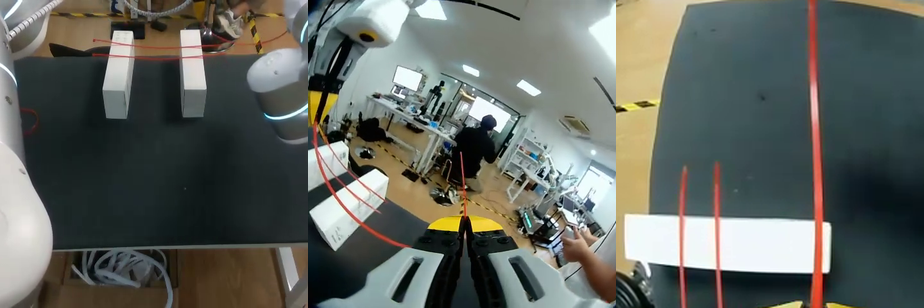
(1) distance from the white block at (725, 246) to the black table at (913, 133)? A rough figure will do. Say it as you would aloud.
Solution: Thirty-seven centimetres.
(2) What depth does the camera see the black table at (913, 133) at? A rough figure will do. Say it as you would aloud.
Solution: Forty-three centimetres.
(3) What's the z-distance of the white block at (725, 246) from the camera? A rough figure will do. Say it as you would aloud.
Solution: Thirty centimetres.
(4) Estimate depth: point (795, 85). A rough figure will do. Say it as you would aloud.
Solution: Forty-seven centimetres.
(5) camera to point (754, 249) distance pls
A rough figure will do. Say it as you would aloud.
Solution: Thirty centimetres.
